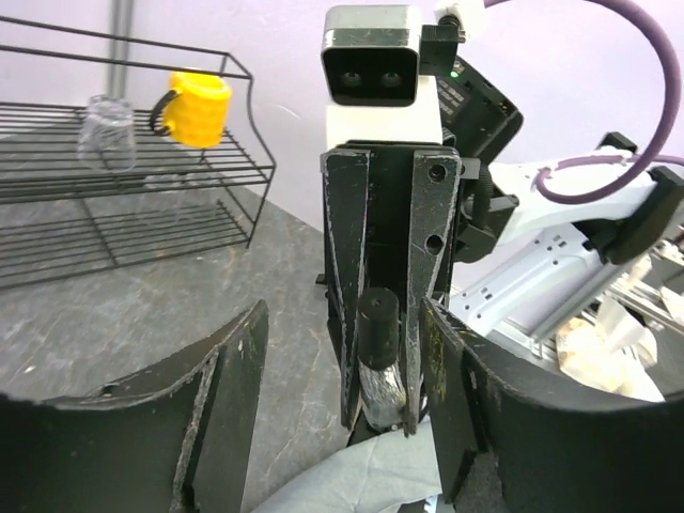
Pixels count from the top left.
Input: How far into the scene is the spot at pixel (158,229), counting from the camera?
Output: 26.1 inches
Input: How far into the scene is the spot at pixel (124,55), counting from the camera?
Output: 32.5 inches
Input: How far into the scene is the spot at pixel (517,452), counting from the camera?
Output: 2.5 inches
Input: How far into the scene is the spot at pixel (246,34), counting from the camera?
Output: 29.3 inches
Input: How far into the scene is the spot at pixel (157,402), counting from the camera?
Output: 2.6 inches
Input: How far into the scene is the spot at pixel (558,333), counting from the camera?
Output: 34.9 inches
